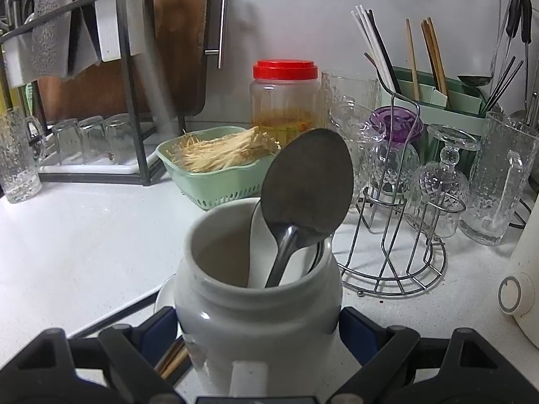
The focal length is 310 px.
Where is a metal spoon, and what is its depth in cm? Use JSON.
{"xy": [306, 197], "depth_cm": 11.4}
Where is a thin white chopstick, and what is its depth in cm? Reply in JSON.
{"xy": [376, 52], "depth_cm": 30.9}
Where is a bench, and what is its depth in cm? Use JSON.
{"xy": [42, 239], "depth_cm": 33.5}
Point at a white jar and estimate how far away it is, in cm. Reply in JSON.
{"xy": [258, 314], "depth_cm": 10.4}
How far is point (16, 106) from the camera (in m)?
0.401
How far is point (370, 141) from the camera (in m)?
0.267
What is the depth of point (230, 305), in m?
0.104
